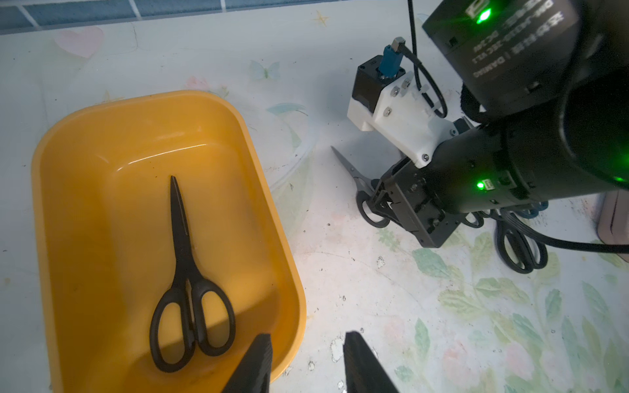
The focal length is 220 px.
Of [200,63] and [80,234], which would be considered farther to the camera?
[200,63]

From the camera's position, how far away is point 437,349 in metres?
0.24

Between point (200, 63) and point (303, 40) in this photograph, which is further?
point (303, 40)

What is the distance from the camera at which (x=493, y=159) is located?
12.0cm

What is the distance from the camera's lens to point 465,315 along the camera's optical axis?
25.6 centimetres

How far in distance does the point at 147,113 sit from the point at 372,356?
0.837ft

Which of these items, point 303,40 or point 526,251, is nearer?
point 526,251

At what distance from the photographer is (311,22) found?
1.167ft

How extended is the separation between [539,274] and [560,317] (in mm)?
50

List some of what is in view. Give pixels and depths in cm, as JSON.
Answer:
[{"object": "yellow storage box", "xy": [85, 142], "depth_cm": 19.6}]

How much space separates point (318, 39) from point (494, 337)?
1.466ft

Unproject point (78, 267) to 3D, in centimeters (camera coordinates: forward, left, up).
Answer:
(17.3, 18.1, -4.3)

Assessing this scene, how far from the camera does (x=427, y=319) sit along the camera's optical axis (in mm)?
247

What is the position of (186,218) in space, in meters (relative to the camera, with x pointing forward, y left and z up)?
(0.233, 0.128, -0.010)

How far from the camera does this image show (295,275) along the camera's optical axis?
0.568 ft

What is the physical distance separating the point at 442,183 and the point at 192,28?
1.234ft

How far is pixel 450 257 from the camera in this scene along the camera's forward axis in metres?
0.27

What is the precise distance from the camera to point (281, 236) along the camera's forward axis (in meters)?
0.18
